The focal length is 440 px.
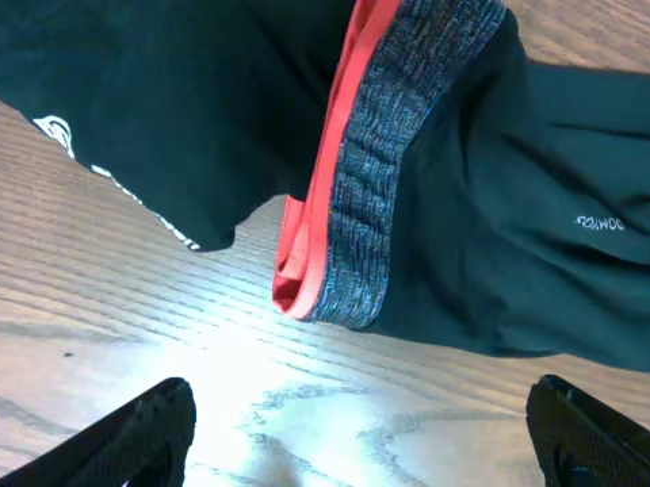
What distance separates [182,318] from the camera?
27.3 cm

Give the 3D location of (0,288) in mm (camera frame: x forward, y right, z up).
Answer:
(265, -184, -26)

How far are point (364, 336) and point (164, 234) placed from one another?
136mm

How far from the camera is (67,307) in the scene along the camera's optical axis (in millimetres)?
268

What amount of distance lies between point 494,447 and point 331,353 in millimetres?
134

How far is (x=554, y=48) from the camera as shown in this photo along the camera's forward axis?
267 millimetres

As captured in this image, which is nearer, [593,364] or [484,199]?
[484,199]

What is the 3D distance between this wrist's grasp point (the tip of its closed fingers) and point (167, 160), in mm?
153

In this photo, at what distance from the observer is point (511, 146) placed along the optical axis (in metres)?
0.27

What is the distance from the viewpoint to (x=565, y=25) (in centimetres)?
26.6

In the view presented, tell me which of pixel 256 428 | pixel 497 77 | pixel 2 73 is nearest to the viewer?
pixel 2 73

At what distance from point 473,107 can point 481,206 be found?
61 mm

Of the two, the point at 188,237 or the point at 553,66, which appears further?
the point at 553,66

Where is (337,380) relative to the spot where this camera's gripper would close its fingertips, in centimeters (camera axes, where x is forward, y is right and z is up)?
(18.8, 0.1, -5.4)

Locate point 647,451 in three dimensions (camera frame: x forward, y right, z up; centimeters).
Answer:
(5.6, 4.4, -2.9)

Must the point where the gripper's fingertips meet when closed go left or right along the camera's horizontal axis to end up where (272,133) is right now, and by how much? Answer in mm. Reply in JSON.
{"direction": "left", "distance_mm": 32}

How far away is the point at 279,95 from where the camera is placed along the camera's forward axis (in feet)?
0.68

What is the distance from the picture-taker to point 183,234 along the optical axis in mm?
227

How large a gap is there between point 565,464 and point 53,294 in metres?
0.28

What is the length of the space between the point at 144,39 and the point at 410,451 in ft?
0.93

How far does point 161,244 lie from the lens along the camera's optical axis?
0.27 meters

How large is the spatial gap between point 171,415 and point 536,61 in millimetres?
286

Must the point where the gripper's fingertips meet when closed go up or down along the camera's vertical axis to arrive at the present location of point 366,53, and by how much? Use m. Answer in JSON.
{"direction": "up", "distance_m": 0.107}

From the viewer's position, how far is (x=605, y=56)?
0.884 ft

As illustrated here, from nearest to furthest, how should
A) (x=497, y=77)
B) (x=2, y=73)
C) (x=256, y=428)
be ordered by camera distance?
(x=2, y=73) → (x=497, y=77) → (x=256, y=428)

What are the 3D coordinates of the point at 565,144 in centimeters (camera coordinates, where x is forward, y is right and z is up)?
(27.1, 15.6, 6.5)

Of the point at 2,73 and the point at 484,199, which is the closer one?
the point at 2,73
